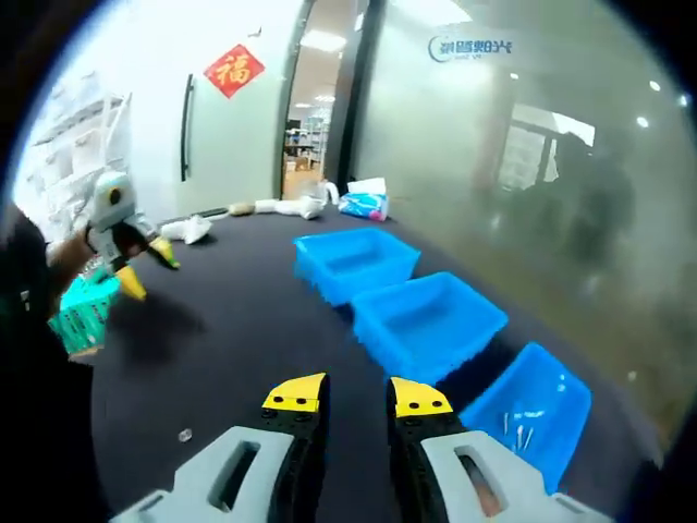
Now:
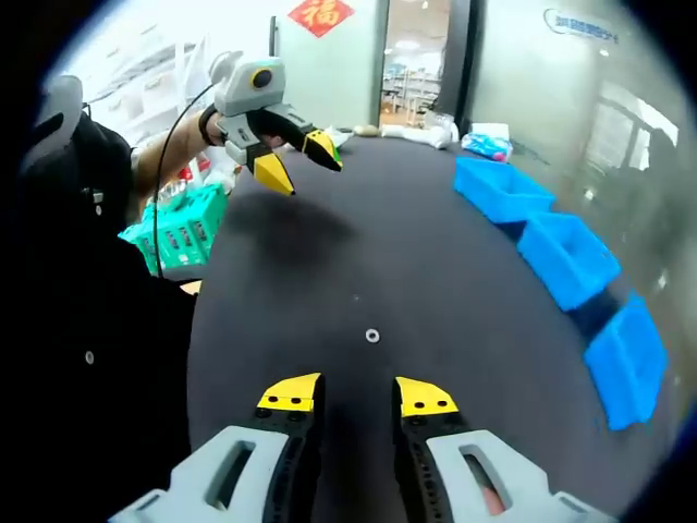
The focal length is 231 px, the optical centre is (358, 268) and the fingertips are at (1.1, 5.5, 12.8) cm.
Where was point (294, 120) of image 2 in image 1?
[143, 229]
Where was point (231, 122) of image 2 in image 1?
[101, 238]
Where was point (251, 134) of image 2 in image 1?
[114, 248]
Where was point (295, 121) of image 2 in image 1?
[143, 230]
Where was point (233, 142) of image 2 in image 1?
[103, 258]
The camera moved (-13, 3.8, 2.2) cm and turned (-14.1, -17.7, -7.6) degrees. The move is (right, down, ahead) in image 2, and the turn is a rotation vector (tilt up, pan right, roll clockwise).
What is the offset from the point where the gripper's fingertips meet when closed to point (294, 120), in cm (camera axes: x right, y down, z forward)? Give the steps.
Match in image 1: (143, 229)
Lens distortion: too large to triangulate
Estimated depth: about 21.8 cm
Right of the camera: about -7.4 cm
Down from the camera: about -17.0 cm
Offset = (right, down, depth) - fingertips = (-7.4, -17.0, 21.8) - (1.1, 5.5, 12.8) = (-8.5, -22.5, 9.0) cm
If I closed now, would that point be between the fingertips? no
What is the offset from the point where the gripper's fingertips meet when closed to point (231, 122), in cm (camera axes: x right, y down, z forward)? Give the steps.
Match in image 1: (101, 238)
Lens distortion: too large to triangulate
Estimated depth: about 18.0 cm
Right of the camera: about -13.5 cm
Down from the camera: about -15.4 cm
Offset = (right, down, depth) - fingertips = (-13.5, -15.4, 18.0) - (1.1, 5.5, 12.8) = (-14.6, -20.9, 5.2) cm
If I closed now, would that point be between the fingertips? no
